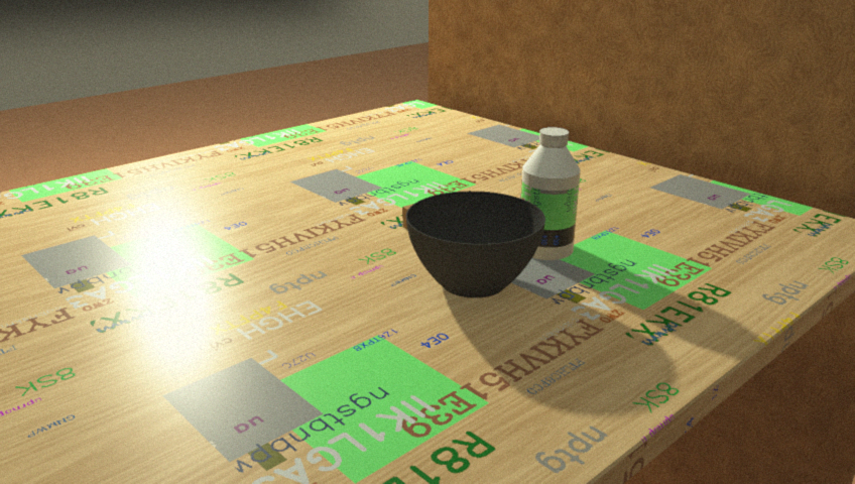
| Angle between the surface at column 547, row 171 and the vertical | 34 degrees |
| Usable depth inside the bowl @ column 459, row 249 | 0.07 m |
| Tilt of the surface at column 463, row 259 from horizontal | 77 degrees |
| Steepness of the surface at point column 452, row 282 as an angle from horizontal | 56 degrees |
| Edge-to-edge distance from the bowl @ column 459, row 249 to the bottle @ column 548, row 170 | 0.02 m |
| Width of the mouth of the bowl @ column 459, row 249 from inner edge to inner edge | 0.13 m |
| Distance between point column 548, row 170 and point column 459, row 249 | 0.16 m |
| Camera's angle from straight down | 65 degrees |
